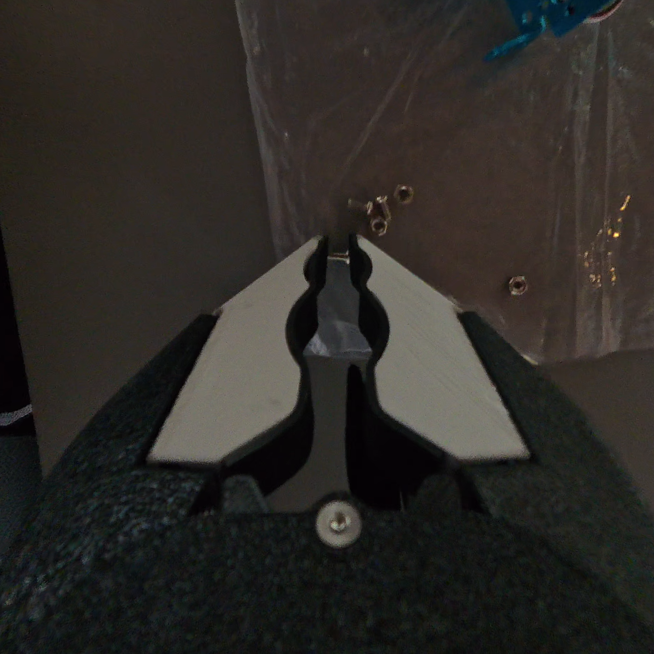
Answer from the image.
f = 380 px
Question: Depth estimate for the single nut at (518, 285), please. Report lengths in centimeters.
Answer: 15 centimetres.

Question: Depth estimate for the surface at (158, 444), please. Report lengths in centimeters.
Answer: 7 centimetres.

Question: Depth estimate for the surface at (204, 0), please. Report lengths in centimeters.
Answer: 13 centimetres.

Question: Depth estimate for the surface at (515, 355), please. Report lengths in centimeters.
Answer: 8 centimetres.

